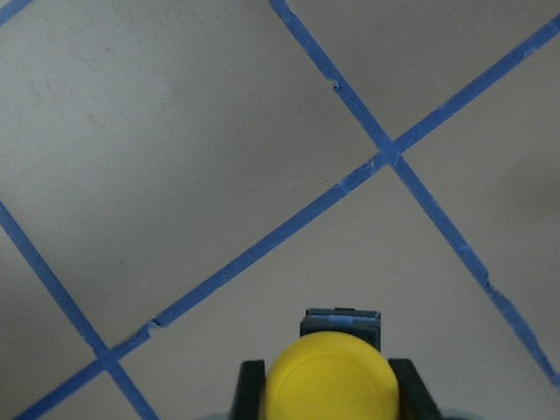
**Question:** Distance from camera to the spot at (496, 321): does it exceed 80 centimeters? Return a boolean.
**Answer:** false

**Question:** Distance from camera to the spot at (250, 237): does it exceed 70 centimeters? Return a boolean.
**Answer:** false

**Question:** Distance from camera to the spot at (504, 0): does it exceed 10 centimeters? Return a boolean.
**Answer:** true

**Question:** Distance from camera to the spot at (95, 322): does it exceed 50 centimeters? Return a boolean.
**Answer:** false

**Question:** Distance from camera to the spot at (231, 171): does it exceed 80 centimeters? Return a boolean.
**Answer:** false

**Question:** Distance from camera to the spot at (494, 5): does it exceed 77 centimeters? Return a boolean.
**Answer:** false

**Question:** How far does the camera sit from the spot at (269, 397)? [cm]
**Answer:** 14.1

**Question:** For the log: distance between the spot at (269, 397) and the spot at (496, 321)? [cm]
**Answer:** 24.2

